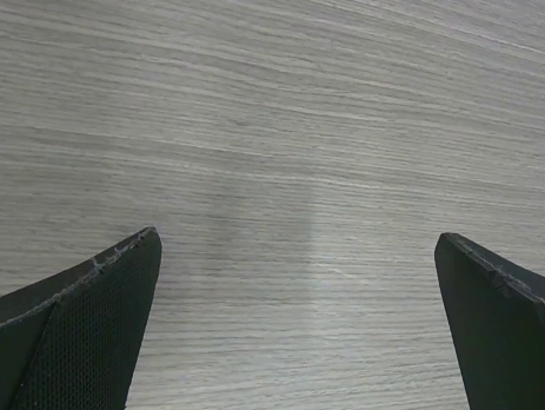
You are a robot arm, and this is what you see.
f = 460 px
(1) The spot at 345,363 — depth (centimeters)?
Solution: 24 centimeters.
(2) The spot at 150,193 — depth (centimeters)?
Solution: 21 centimeters.
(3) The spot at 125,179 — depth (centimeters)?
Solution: 21 centimeters.
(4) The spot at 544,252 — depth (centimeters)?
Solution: 29 centimeters.
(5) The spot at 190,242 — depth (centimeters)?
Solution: 22 centimeters.
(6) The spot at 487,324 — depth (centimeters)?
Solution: 11 centimeters.
